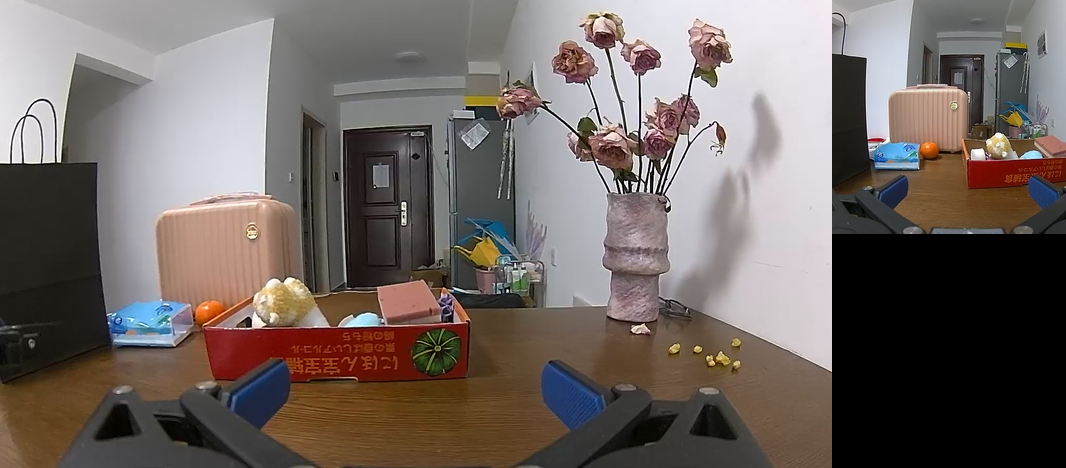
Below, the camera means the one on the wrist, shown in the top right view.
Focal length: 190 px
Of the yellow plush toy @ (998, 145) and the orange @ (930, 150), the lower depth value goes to the yellow plush toy.
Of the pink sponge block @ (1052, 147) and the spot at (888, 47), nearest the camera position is the pink sponge block @ (1052, 147).
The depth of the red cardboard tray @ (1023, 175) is 0.40 metres.
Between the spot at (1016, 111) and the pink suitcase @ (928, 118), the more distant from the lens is the spot at (1016, 111).
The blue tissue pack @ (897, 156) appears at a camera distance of 0.52 metres.
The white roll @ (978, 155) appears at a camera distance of 0.51 metres.
